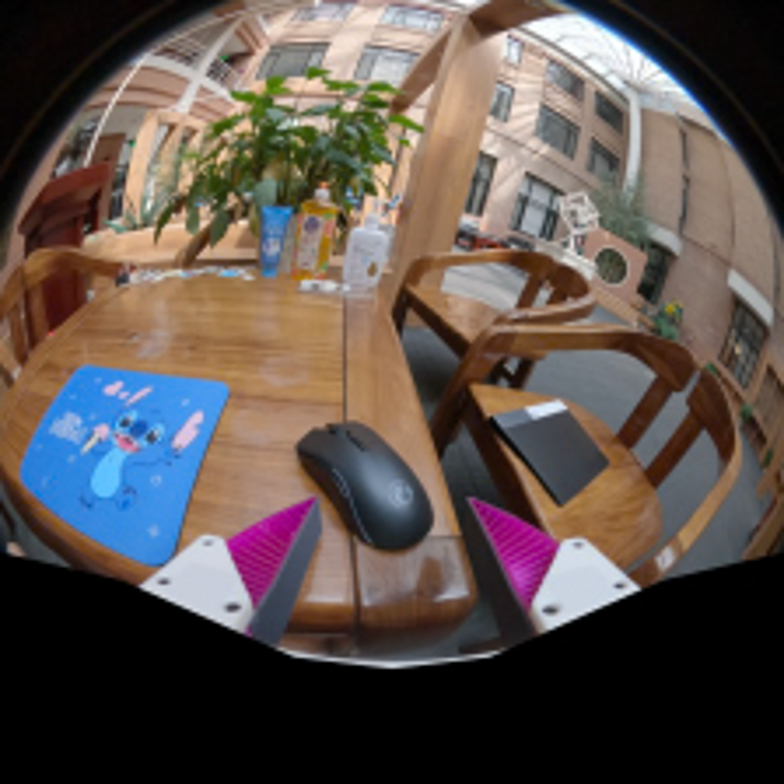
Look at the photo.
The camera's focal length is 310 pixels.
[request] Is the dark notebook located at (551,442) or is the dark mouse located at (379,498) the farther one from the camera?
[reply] The dark notebook
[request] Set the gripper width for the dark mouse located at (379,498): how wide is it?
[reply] 0.055 m
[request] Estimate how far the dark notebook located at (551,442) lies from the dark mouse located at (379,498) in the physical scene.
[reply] 0.534 m
